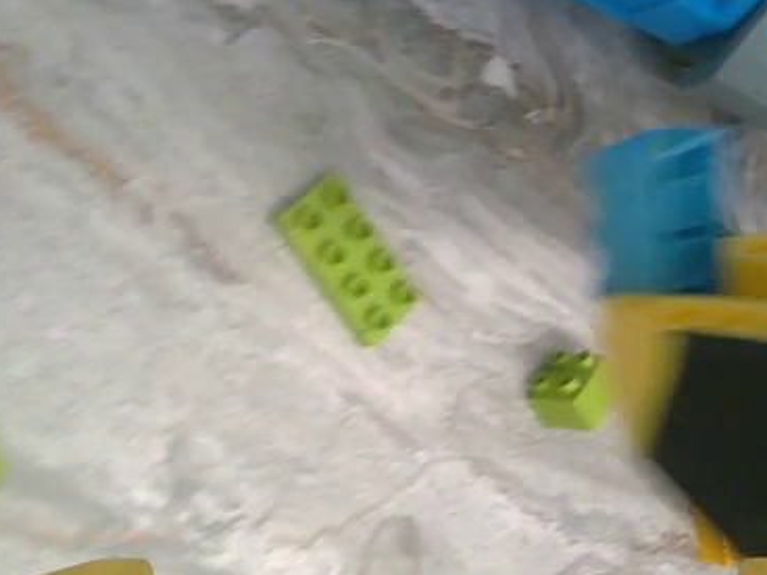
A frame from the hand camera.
Input: Pulling the small lime-green brick at (570, 388) toward the side edge of the photo it's closest to: right or left?
Output: Right.
Input: If the left and right halves of the photo were swapped, would the small lime-green brick at (570, 388) end up in the right half?
Output: No.
